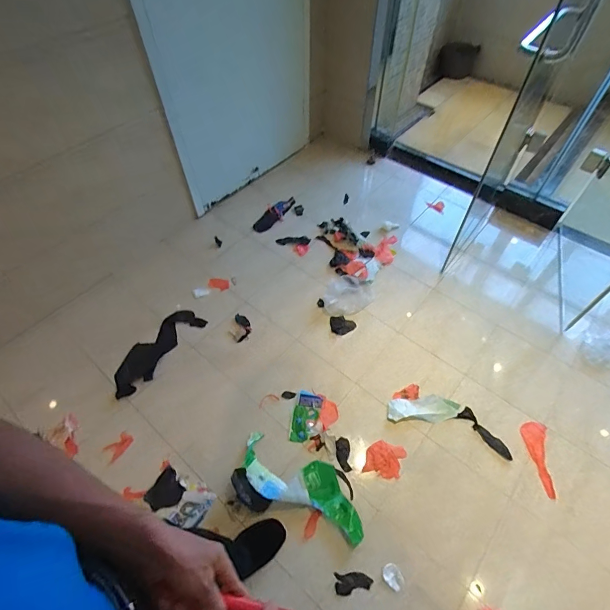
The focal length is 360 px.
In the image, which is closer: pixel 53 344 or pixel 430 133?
pixel 53 344

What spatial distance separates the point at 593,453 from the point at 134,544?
135.6 cm

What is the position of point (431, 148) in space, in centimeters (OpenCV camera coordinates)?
(68.8, -85.3, 197.2)

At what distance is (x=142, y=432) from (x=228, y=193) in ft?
3.828

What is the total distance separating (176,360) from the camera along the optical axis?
54.22 inches

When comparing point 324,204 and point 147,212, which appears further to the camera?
point 324,204

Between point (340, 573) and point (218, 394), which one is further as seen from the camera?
point (218, 394)

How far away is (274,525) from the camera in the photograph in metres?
1.068

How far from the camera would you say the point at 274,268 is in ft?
5.399

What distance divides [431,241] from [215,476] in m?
1.330

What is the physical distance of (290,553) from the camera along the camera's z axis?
3.391ft

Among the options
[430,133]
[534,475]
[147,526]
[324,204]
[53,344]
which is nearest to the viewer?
[147,526]

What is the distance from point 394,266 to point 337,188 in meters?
0.516

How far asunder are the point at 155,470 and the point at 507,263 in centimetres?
184.2

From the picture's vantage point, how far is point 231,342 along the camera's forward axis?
144.8 centimetres

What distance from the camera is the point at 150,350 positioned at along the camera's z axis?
1366mm

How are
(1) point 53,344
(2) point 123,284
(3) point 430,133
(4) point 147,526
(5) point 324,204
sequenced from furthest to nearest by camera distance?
(3) point 430,133 > (5) point 324,204 > (2) point 123,284 > (1) point 53,344 > (4) point 147,526

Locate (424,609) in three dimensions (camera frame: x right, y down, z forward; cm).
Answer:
(32.1, 81.7, 97.4)

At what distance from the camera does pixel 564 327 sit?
54.16 inches

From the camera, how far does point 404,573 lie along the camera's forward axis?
1018 millimetres

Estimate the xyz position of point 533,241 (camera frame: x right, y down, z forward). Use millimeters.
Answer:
(1077, -299, 1710)

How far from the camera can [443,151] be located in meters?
1.964

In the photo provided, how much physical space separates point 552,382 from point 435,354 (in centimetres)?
40.2
